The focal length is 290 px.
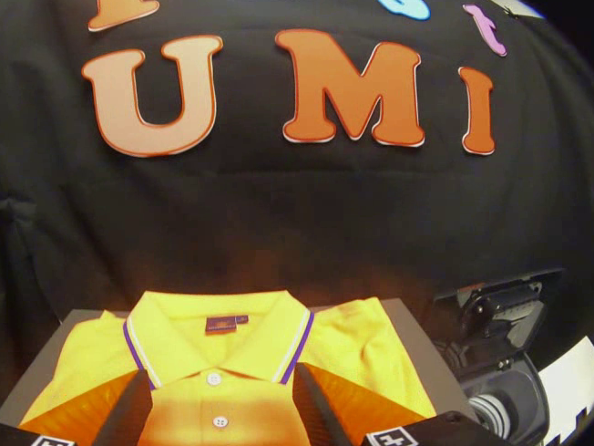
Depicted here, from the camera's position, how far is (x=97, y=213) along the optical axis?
632mm

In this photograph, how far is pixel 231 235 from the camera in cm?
71.1

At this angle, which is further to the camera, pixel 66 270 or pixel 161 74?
pixel 66 270

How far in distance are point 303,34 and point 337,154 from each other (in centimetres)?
35.6

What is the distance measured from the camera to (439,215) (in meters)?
0.818

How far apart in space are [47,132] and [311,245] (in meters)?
0.779

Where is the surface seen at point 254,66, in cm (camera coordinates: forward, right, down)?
(57.3, -6.8, -41.0)

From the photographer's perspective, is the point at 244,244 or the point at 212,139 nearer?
the point at 212,139

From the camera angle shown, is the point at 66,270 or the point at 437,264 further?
the point at 437,264

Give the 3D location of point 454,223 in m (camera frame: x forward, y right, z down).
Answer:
(0.841, 0.512, -0.013)

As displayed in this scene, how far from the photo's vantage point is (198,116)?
0.593m

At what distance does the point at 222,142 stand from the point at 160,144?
0.471 feet

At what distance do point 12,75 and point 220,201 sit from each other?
0.757m

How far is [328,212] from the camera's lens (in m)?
0.737

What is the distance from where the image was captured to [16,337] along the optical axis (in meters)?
0.515

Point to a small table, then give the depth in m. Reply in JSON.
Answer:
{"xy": [420, 343], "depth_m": 0.265}

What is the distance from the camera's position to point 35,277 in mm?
628

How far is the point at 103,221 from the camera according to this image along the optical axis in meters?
0.642
